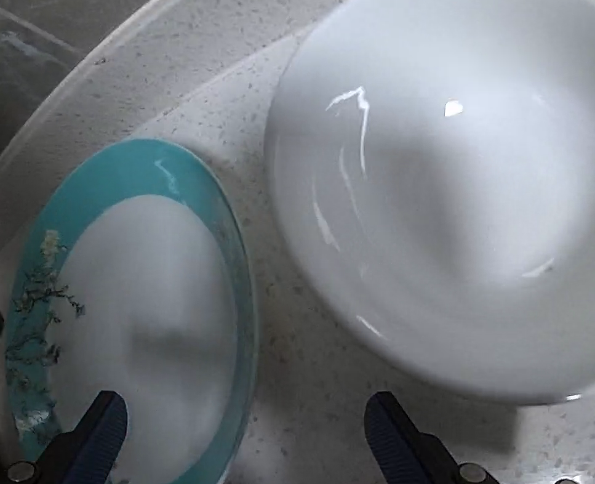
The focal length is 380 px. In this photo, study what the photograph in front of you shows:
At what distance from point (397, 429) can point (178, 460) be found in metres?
0.12

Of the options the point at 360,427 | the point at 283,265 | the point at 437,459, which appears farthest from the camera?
the point at 283,265

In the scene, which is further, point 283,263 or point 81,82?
point 81,82

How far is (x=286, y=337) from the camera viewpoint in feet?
0.49

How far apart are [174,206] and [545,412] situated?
0.643 feet

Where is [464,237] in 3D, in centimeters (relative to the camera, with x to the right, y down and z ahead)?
(6.2, -0.3, 13.1)

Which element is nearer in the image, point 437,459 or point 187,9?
point 437,459

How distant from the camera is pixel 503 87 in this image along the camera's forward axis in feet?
0.45

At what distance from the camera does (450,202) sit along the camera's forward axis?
5.40 inches

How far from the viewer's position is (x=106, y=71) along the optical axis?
0.647 ft

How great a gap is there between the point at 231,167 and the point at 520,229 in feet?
0.44

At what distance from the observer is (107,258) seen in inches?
8.25

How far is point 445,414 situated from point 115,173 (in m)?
0.21

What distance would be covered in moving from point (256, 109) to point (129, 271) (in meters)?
0.11

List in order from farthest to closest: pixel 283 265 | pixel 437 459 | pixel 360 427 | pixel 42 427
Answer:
pixel 42 427
pixel 283 265
pixel 360 427
pixel 437 459

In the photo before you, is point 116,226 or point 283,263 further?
point 116,226

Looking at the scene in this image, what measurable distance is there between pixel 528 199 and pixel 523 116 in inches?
1.48

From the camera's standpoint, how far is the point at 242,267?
0.15 meters

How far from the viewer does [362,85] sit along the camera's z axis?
5.10 inches

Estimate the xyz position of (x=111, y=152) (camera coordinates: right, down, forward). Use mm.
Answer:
(-106, -55, 198)

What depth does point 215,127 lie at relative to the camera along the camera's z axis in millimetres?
200

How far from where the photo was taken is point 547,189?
0.12 meters

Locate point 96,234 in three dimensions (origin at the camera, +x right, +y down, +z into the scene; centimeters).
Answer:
(-12.8, -0.8, 22.0)
